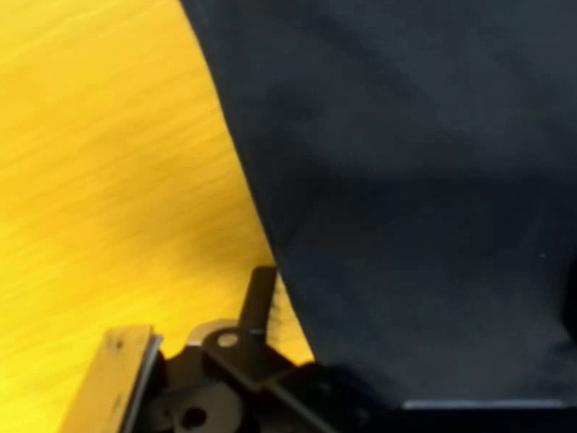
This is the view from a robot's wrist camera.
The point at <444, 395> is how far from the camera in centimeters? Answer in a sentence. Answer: Looking through the camera, the point at <444, 395> is about 16.8 centimeters away.
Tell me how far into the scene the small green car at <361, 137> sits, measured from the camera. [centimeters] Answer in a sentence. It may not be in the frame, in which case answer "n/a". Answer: n/a
